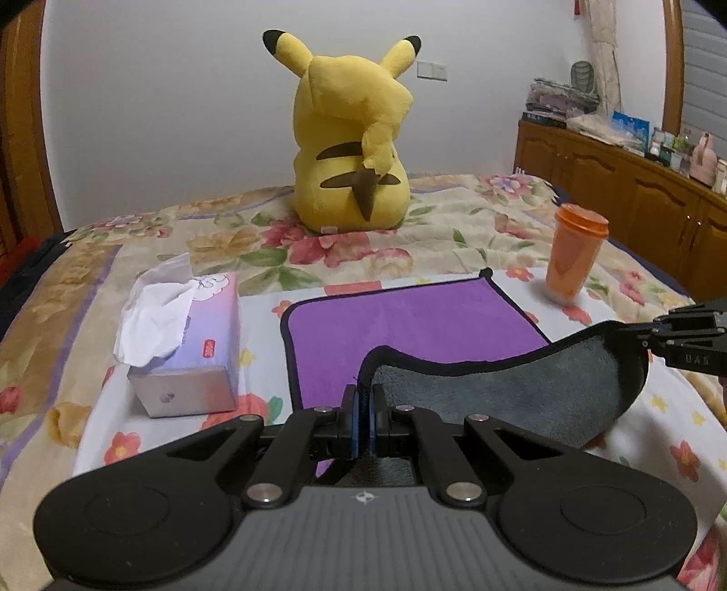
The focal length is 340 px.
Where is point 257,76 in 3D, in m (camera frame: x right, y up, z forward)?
(-0.489, 1.058, 1.167)

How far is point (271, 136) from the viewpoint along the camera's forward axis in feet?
4.44

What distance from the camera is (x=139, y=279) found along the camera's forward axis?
272 mm

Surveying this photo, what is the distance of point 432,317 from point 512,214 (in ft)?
1.92

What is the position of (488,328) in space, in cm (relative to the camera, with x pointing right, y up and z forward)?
(14.1, -1.7, 38.0)

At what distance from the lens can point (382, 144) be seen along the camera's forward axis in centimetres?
54.0

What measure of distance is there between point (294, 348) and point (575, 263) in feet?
1.25

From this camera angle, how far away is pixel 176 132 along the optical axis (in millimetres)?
1194

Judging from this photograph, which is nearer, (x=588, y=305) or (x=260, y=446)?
(x=260, y=446)

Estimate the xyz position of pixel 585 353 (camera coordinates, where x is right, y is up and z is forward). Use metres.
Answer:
(0.184, -0.033, 0.241)

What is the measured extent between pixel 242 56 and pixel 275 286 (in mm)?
1314

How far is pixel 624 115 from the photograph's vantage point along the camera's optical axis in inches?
44.68

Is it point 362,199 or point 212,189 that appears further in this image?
point 212,189

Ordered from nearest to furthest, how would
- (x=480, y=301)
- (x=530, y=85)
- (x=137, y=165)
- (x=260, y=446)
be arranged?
(x=260, y=446) → (x=480, y=301) → (x=137, y=165) → (x=530, y=85)

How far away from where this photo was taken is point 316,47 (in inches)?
45.89

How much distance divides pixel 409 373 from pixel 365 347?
0.541 feet

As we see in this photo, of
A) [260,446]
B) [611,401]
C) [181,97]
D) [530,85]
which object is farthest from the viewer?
[530,85]

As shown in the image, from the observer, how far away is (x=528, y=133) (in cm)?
158.2

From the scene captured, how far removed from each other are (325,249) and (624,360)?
0.48m

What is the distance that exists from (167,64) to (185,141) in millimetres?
404

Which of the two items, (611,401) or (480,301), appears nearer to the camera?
(611,401)

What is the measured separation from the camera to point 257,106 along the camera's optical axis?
4.108ft

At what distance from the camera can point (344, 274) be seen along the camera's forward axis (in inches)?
20.52
